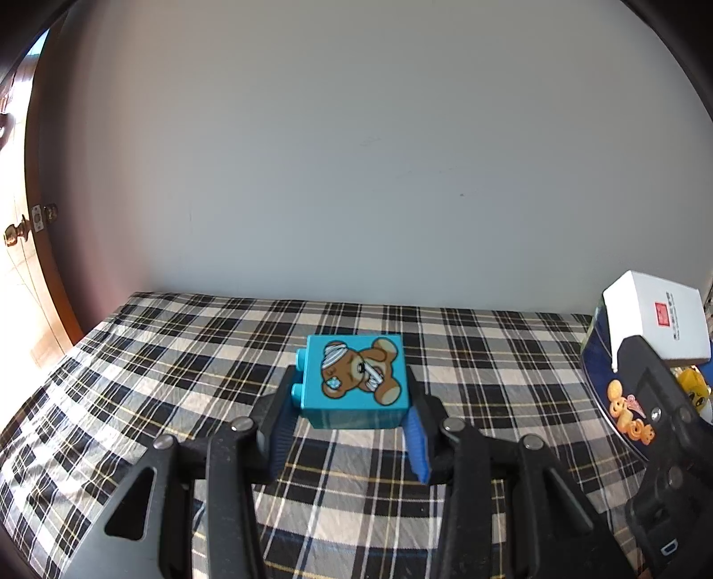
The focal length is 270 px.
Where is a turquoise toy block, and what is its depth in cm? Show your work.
Location: (352, 385)
Opposite edges: (301, 382), (406, 381)
Apparent size = sqrt((406 - 301)^2 + (382 - 381)^2) = 105 px
True size ≈ 3.7 cm
Depth = focal length * true size / apparent size = 270 * 3.7 / 105 = 9.5 cm
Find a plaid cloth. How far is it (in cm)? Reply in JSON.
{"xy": [179, 364], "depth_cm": 23.2}
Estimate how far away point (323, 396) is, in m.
0.090
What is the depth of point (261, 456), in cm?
6.7
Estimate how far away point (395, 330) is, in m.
0.283
